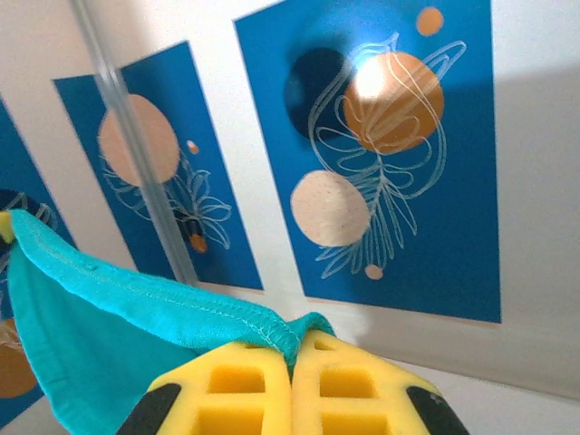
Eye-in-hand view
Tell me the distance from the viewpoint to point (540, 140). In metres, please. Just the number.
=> 0.494
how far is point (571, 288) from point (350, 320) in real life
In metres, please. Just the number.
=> 0.422
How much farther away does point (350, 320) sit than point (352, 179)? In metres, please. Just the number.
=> 0.152
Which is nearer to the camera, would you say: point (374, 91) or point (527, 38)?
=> point (527, 38)
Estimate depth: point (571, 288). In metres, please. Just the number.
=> 0.553
